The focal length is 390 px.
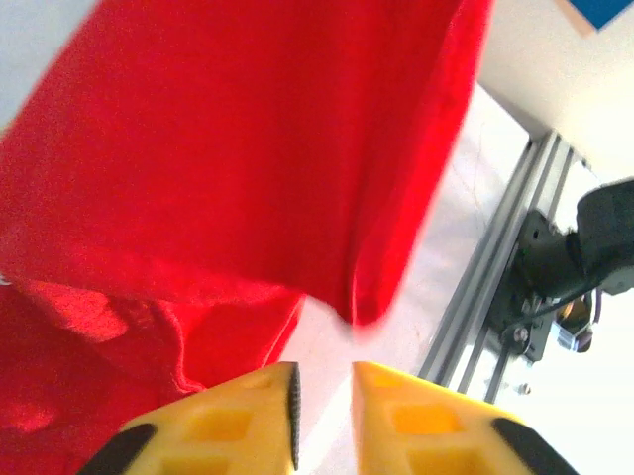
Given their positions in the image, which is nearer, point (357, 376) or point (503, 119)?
point (357, 376)

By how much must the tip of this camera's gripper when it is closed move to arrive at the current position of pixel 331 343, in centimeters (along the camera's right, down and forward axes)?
(0.9, 4.8, 20.9)

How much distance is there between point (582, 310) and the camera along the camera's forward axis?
45.4cm

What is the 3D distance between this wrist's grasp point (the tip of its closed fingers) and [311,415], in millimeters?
202

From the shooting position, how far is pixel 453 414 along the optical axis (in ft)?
0.219

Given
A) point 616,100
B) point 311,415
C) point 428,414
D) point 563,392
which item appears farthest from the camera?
point 616,100

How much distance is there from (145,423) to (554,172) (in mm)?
644

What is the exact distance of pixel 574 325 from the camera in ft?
1.448

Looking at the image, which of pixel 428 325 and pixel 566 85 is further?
pixel 566 85

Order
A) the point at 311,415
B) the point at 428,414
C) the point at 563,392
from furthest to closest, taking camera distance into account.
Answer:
the point at 563,392, the point at 311,415, the point at 428,414

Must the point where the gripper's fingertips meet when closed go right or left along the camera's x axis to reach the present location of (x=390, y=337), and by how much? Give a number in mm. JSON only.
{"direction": "right", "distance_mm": 60}

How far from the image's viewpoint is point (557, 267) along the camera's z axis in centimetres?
38.3

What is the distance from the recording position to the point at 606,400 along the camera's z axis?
1.380ft

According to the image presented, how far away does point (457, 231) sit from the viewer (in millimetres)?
422

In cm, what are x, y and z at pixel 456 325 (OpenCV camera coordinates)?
(13.1, 8.3, 36.7)

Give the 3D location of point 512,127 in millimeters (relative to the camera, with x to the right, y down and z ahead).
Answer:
(286, -161, 567)

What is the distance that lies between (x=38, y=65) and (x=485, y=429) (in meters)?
0.368

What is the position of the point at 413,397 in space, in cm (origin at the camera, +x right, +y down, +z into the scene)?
(1.8, 3.0, 7.2)

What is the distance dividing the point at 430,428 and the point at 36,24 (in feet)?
1.285

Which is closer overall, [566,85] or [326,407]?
[326,407]

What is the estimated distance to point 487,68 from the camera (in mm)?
621

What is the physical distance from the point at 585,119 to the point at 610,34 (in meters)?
0.120

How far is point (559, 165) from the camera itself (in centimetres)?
58.5

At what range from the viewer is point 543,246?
0.409m

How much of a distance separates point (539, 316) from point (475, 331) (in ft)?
0.259

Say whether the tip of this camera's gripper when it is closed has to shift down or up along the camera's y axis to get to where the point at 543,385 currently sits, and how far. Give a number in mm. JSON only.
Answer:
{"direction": "down", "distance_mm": 114}

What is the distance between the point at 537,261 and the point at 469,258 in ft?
0.229
